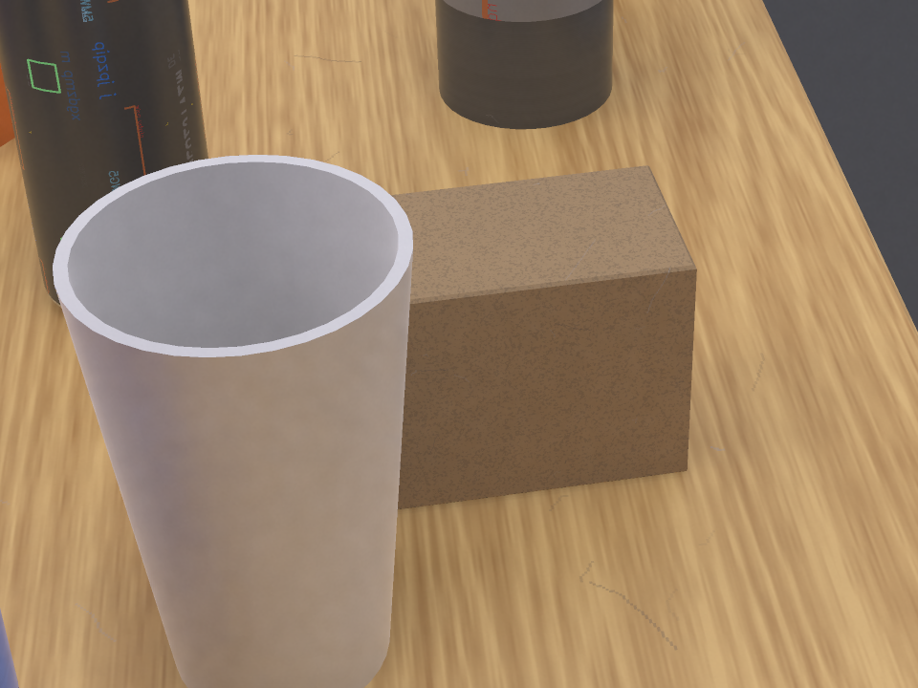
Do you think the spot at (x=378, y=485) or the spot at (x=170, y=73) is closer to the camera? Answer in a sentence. That's the spot at (x=378, y=485).
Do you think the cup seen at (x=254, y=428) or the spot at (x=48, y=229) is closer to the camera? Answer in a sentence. That's the cup seen at (x=254, y=428).
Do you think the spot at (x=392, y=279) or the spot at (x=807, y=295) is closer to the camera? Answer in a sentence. That's the spot at (x=392, y=279).
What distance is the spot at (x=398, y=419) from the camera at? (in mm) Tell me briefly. Roughly 413 mm from the viewpoint.
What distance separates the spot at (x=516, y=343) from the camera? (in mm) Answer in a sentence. The depth is 474 mm.
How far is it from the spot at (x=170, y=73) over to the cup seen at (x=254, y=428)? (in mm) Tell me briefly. Roughly 177 mm.
